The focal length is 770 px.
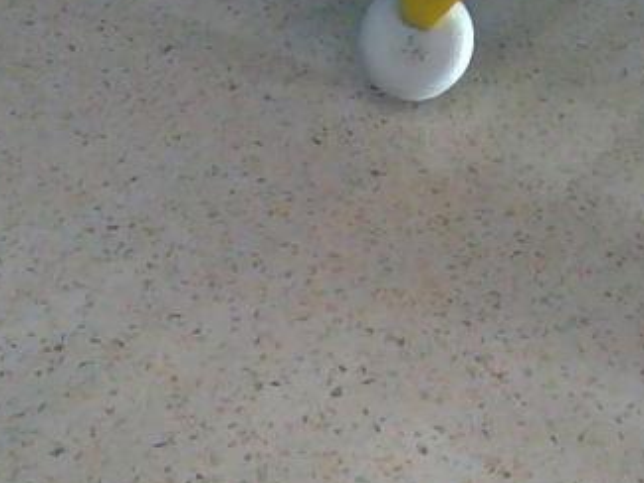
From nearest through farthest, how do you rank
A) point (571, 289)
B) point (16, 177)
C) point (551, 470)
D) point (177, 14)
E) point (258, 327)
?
point (551, 470)
point (258, 327)
point (571, 289)
point (16, 177)
point (177, 14)

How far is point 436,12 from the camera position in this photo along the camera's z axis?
0.328m

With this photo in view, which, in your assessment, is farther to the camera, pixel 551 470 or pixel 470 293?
pixel 470 293

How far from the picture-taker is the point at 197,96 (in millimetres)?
363

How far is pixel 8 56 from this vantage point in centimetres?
37.5

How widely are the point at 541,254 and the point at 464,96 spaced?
100 millimetres

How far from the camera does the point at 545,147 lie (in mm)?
353

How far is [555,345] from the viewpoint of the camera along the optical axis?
0.279 meters

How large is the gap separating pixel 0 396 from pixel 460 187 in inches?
7.84

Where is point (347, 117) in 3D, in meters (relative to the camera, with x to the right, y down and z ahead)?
(0.011, -0.055, 0.359)

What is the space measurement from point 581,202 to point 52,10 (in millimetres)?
277

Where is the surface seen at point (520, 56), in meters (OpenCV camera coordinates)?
(0.098, -0.091, 0.399)

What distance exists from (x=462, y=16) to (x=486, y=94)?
4.7cm

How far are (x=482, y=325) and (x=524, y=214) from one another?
62 mm

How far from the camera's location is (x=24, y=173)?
323mm

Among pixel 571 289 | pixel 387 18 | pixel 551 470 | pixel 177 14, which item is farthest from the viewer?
pixel 177 14

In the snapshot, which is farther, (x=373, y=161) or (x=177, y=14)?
(x=177, y=14)

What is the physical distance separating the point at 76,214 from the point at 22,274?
0.035 m

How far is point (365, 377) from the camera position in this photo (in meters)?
0.264

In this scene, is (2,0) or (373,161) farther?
(2,0)

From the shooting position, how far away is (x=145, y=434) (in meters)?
0.244

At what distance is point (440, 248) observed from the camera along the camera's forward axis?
1.010ft

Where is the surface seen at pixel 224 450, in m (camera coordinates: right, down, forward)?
(-0.031, 0.067, 0.242)
